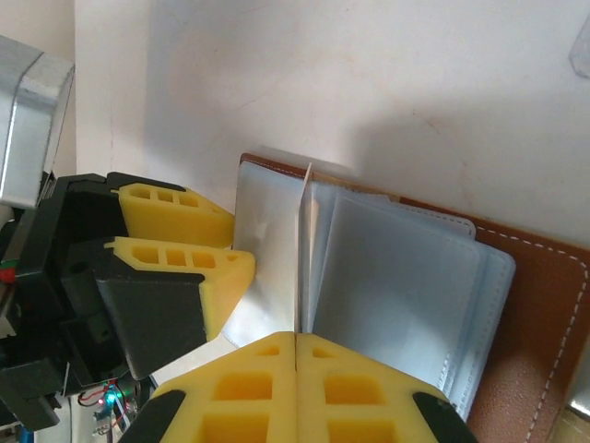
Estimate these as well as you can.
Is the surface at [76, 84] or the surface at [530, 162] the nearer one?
The surface at [530, 162]
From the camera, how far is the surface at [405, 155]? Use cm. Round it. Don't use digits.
Twelve centimetres
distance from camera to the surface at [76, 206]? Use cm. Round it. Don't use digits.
Sixteen centimetres
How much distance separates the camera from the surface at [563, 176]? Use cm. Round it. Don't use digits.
Nine centimetres
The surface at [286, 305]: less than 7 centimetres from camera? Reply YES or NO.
NO
